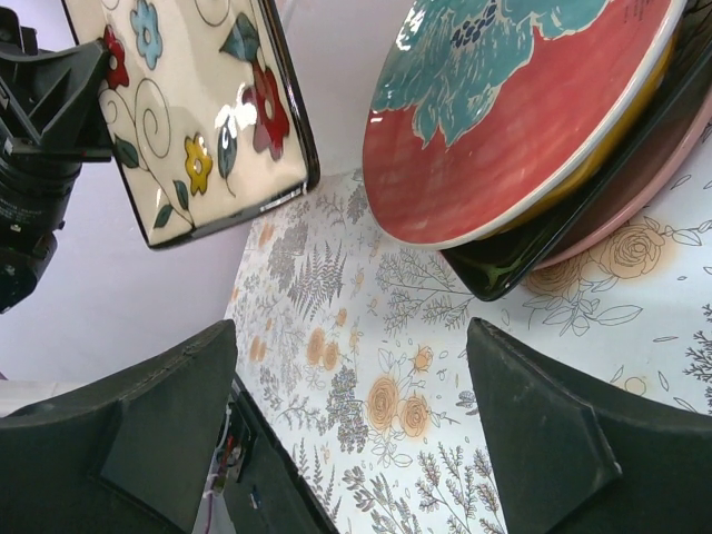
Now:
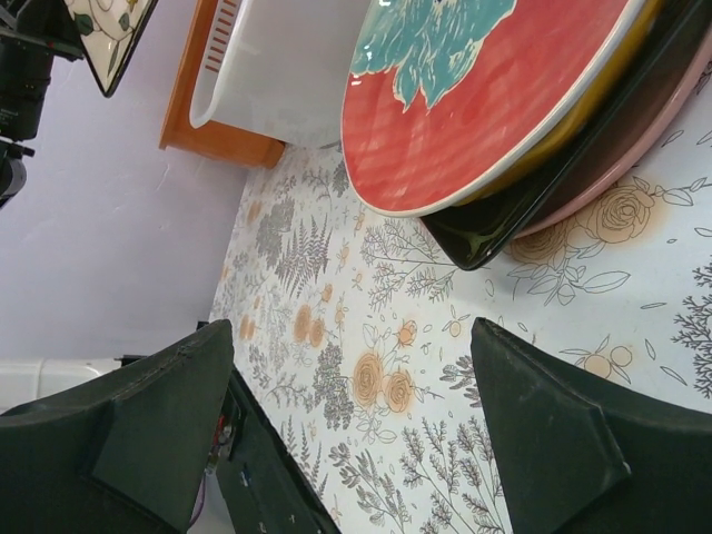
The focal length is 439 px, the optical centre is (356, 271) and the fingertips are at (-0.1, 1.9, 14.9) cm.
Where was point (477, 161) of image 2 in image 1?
[497, 200]
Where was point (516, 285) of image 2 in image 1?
[532, 315]
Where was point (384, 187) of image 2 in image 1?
[404, 220]
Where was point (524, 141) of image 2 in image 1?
[545, 184]
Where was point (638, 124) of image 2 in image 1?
[648, 167]
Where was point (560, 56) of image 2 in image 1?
[576, 104]
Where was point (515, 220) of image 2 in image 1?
[533, 255]
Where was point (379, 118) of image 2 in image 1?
[399, 153]
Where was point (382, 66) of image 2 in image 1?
[401, 104]
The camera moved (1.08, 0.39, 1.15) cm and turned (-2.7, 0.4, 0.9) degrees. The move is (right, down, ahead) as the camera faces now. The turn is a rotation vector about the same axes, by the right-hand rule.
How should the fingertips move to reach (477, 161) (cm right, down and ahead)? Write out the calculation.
Match in image 1: (497, 200)
Lens distortion: small
Without the rotation = (497, 200) rotated by (2.7, -0.4, -0.9) degrees = (494, 177)
Parallax in x = 494 - 477 = 17 px
Pixels from centre = 494 - 356 = 138 px
Depth = (focal length * move right - pixels from centre * move ahead) / parallax = (439 * 1.08 - 138 * 1.15) / 17 = (474.12 - 158.7) / 17 = 315.42 / 17 = 18.6 cm
Right of the camera = (x - centre x) * depth / focal length = (477 - 356) * 18.6 / 439 = 5.1 cm
Down from the camera = (y - centre y) * depth / focal length = (161 - 271) * 18.6 / 439 = -4.7 cm
Offset = (right, down, depth) - fingertips = (5.1, -4.7, 18.6) - (-0.1, 1.9, 14.9) = (5.2, -6.6, 3.7) cm
Would the fingertips close on that exact spot? no
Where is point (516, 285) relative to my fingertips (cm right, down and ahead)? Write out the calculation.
Match in image 1: (532, 315)
Lens distortion: small
Without the rotation = (532, 315) rotated by (2.7, -0.4, -0.9) degrees = (528, 291)
Parallax in x = 528 - 516 = 12 px
Pixels from centre = 528 - 356 = 172 px
Depth = (focal length * move right - pixels from centre * move ahead) / parallax = (439 * 1.08 - 172 * 1.15) / 12 = (474.12 - 197.8) / 12 = 276.32 / 12 = 23.0 cm
Right of the camera = (x - centre x) * depth / focal length = (516 - 356) * 23.0 / 439 = 8.4 cm
Down from the camera = (y - centre y) * depth / focal length = (285 - 271) * 23.0 / 439 = 0.7 cm
Offset = (right, down, depth) - fingertips = (8.4, 0.7, 23.0) - (-0.1, 1.9, 14.9) = (8.5, -1.2, 8.1) cm
Would the fingertips close on that exact spot? no
